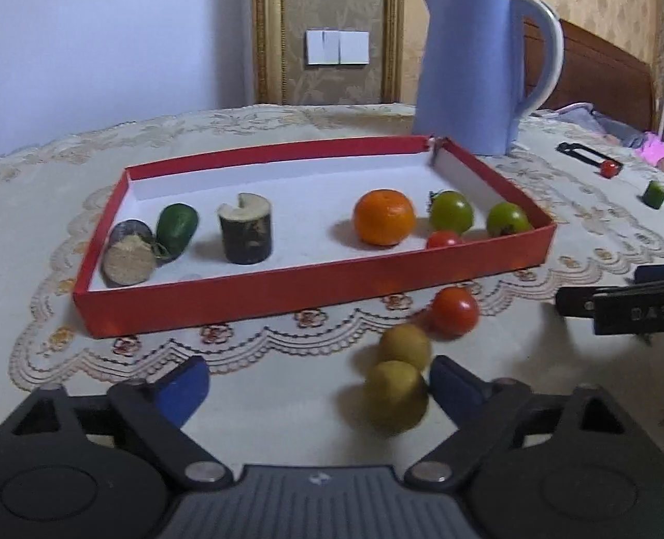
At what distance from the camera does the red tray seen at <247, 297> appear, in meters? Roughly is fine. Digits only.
0.19

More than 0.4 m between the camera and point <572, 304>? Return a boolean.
false

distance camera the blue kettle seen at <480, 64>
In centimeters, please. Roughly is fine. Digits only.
40

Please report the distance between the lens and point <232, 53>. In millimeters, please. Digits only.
826

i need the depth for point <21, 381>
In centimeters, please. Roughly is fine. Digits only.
15

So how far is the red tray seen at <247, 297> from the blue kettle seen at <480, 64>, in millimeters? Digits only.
407

